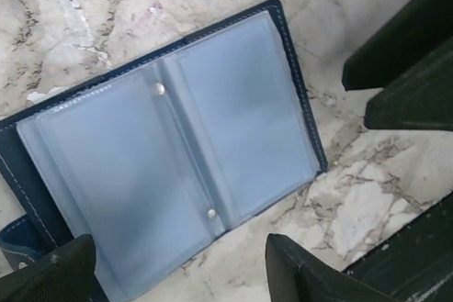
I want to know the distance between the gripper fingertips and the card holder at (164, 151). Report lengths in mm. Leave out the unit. 60
